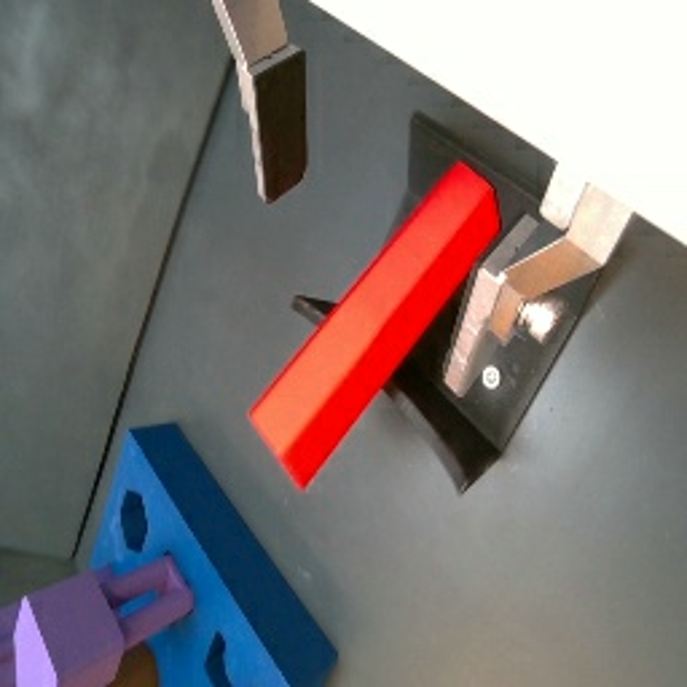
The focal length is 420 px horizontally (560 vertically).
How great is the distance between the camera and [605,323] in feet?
0.72

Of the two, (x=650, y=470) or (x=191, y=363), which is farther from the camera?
(x=191, y=363)

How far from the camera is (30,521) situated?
486 mm

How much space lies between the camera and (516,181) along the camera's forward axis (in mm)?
213

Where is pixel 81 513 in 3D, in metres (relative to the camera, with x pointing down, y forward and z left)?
(0.150, 0.496, 0.302)

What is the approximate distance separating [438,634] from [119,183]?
15.21 inches

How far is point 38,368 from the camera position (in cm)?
43.2

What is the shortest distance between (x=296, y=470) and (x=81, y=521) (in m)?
0.44

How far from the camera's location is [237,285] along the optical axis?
370 millimetres

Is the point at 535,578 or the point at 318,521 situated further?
the point at 318,521

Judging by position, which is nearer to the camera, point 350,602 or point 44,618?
point 44,618

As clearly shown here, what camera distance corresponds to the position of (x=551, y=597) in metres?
0.23

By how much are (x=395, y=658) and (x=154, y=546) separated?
207 mm

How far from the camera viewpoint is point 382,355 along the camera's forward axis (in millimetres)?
203

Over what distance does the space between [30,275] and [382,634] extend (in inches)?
15.74

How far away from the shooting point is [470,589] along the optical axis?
0.26 meters

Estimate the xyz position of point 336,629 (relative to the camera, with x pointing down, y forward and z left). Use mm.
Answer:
(157, 309, -1)

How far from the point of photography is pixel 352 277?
0.31m

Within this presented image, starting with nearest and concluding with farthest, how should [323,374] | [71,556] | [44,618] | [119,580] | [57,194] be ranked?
1. [323,374]
2. [44,618]
3. [119,580]
4. [57,194]
5. [71,556]

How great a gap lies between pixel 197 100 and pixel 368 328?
0.906 feet

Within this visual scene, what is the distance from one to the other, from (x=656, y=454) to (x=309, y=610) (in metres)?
0.24

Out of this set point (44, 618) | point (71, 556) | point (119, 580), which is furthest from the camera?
point (71, 556)

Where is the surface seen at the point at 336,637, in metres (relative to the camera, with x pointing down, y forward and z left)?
(0.162, 0.309, -0.001)
